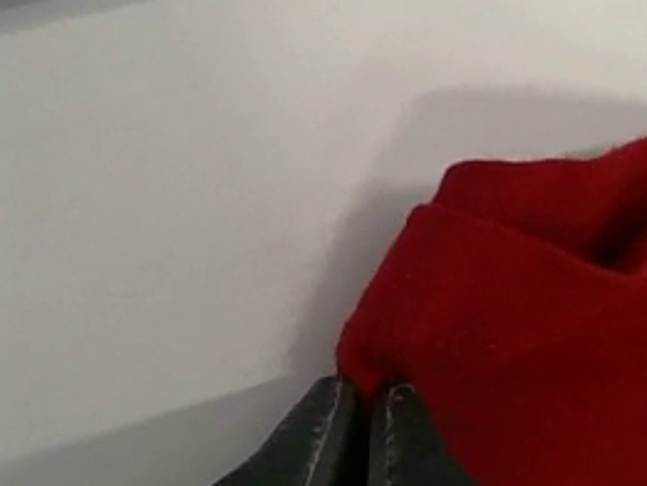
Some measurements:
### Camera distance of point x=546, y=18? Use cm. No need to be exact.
17 cm.

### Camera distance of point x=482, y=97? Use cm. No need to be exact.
16 cm.

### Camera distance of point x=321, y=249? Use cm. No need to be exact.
15 cm.

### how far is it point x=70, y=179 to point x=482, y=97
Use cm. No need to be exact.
7 cm.

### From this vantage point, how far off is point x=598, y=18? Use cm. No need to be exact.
17 cm.

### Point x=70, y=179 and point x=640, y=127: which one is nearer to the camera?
Point x=70, y=179.

